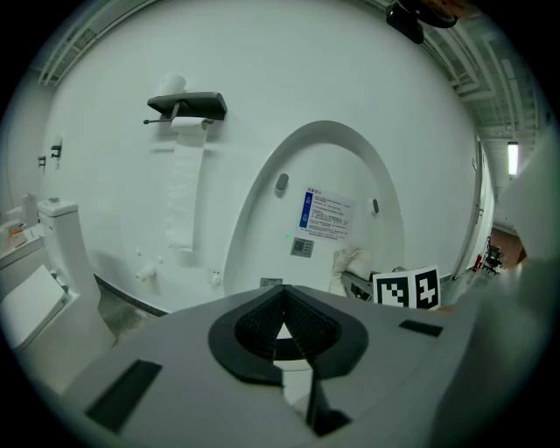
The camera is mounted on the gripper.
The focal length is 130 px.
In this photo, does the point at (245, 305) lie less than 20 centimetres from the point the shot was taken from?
yep
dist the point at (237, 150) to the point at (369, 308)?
about 34.4 centimetres
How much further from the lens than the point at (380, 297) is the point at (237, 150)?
about 12.8 centimetres
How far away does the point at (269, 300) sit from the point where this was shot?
about 8.3 centimetres
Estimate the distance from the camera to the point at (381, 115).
about 35.8 centimetres
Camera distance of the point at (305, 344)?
about 7.4 centimetres
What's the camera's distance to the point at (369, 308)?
about 6.3 centimetres
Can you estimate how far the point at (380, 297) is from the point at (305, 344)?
about 14.7 centimetres
